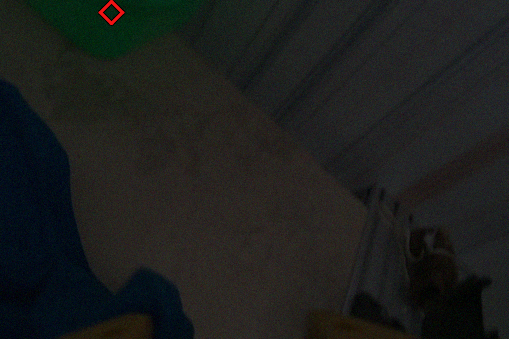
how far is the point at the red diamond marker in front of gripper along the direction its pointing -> 268mm
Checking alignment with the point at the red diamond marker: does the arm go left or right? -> left
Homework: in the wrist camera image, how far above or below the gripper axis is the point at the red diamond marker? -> up by 89mm
